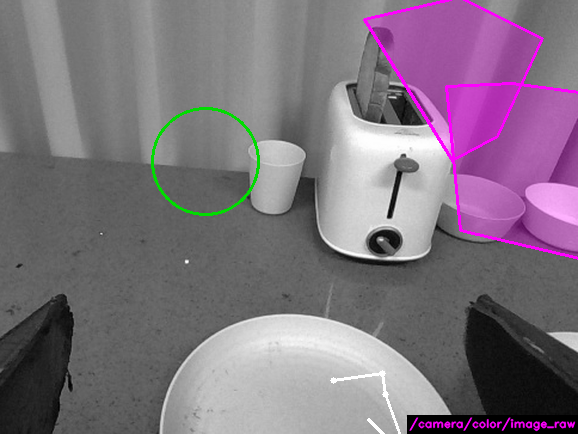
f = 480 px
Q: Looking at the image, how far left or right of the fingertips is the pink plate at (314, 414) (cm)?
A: right: 6.7 centimeters
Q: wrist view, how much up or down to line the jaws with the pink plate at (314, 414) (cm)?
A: down: 27.3 centimeters
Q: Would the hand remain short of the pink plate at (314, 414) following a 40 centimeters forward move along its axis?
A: no
